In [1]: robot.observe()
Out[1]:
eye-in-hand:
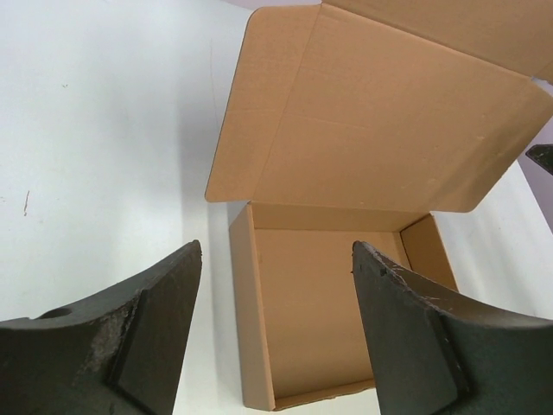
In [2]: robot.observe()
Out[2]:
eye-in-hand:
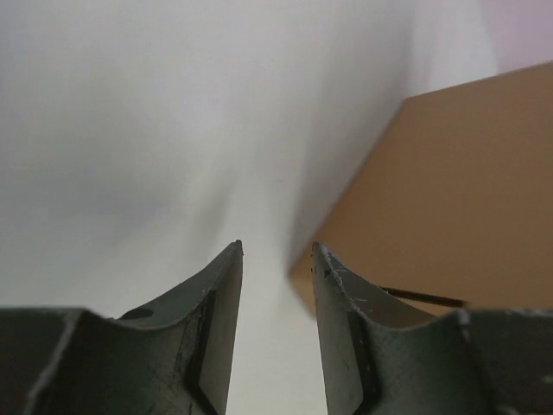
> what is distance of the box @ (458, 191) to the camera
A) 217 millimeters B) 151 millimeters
A) 217 millimeters
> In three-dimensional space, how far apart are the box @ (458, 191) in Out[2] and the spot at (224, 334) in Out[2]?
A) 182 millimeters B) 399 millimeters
A) 182 millimeters
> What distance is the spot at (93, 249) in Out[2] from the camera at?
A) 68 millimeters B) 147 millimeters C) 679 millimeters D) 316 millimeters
B) 147 millimeters
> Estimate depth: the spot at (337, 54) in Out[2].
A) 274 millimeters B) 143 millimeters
A) 274 millimeters
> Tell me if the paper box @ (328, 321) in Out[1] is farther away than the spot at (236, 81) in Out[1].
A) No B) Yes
B) Yes
